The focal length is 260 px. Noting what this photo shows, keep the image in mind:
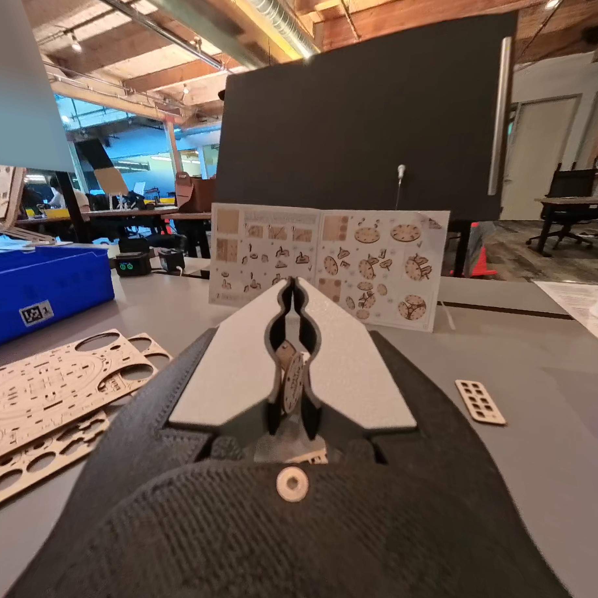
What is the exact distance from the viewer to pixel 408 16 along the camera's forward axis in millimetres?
4146

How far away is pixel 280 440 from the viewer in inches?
8.62

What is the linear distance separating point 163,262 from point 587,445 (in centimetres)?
81.8

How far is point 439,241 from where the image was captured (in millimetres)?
368

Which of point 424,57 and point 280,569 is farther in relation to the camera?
point 424,57

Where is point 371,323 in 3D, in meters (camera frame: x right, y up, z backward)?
(0.109, -0.039, -0.403)

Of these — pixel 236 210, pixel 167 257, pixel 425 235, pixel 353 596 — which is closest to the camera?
pixel 353 596

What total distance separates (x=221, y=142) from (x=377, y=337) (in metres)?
0.544

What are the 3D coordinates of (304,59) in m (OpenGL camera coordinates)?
(0.007, 0.407, -0.455)

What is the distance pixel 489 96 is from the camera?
372 mm

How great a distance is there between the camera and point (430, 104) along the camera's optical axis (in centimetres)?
39.2

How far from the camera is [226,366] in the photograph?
79mm

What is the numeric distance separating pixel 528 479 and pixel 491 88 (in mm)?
466

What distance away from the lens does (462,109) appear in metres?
0.381

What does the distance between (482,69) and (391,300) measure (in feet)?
1.119

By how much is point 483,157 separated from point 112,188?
301.7 centimetres

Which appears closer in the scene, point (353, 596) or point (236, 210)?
point (353, 596)

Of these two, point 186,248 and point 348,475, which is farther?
point 186,248

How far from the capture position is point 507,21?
371 mm

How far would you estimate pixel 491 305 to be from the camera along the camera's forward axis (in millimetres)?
452

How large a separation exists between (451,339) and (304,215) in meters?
0.275

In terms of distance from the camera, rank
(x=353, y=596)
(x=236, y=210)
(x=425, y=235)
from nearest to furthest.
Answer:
(x=353, y=596)
(x=425, y=235)
(x=236, y=210)

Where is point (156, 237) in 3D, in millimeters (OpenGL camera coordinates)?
(-1466, 624, -2659)
